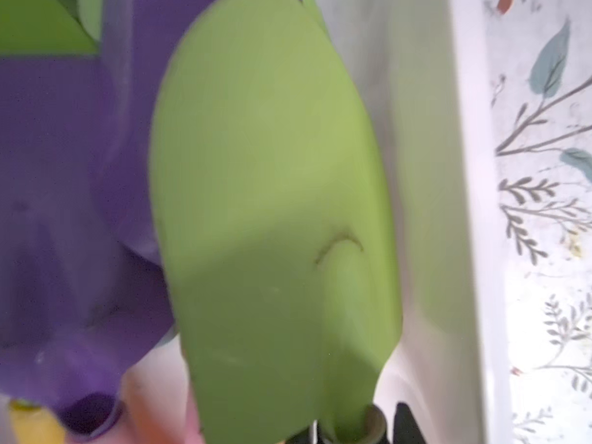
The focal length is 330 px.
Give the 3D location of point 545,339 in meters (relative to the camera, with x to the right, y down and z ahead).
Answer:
(0.116, 0.051, 0.133)

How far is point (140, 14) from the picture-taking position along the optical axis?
9.5 cm

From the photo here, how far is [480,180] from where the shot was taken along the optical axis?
6.3cm

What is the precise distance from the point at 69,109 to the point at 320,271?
0.261ft

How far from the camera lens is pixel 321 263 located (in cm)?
7.1

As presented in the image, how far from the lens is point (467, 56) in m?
0.062

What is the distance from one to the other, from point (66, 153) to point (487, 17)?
15.4 cm

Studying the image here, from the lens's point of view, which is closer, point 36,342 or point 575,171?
point 36,342

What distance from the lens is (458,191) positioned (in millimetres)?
66

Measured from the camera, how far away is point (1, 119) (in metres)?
0.097

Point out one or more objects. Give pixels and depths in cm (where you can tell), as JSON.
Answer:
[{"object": "green shovel", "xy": [269, 196]}, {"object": "purple shovel", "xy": [12, 171], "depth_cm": 9.7}]

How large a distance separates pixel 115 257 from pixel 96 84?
0.146 ft

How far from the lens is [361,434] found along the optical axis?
0.077 meters

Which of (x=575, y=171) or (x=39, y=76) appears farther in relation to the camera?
(x=575, y=171)

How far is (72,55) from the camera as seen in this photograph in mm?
102

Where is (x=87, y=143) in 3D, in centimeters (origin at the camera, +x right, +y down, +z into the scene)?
(-5.4, -1.9, 9.9)

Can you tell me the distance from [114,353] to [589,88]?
0.200 meters

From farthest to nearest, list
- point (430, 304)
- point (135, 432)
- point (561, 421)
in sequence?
point (561, 421) > point (135, 432) > point (430, 304)
